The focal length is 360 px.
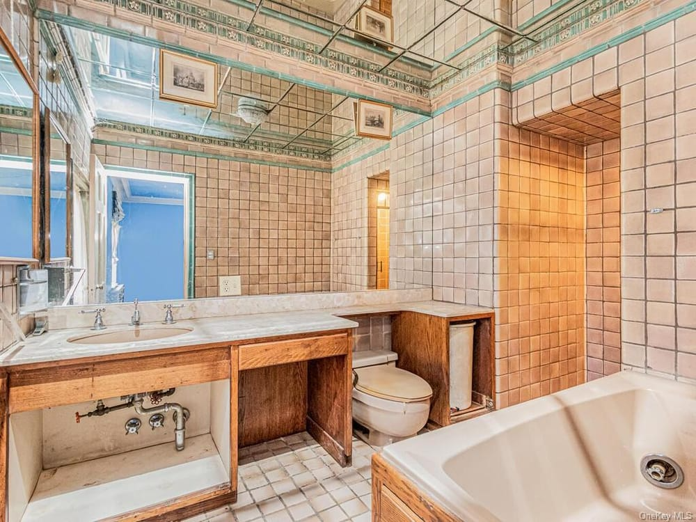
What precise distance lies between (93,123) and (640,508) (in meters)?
2.59

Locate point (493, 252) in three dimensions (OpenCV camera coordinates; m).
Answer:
(0.86, -0.05, 2.10)

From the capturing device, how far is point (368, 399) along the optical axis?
1.79 meters

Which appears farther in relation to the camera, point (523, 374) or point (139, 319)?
point (523, 374)

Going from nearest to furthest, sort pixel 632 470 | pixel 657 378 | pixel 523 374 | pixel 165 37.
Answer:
pixel 632 470
pixel 657 378
pixel 165 37
pixel 523 374

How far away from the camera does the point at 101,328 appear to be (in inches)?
60.8

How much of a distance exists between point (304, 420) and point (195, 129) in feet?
5.61

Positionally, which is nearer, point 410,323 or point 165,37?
point 165,37

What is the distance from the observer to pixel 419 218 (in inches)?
101

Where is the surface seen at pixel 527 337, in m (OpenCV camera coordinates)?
(1.13, 0.48, 2.24)

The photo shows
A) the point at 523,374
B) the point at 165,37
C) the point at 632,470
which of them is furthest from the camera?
the point at 523,374

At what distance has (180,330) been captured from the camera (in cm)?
161

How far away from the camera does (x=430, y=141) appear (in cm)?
251

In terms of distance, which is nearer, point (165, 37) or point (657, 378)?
point (657, 378)

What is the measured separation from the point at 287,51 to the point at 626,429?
234 centimetres

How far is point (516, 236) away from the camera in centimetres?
216

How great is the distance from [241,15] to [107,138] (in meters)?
0.93

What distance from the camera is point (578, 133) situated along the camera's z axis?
7.52ft

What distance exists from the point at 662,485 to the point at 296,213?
191 cm

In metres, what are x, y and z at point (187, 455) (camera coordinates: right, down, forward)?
(-0.74, 0.90, 1.64)

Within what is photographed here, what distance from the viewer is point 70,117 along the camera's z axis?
5.16 feet

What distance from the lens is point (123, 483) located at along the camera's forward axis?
145 centimetres

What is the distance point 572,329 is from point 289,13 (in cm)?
267
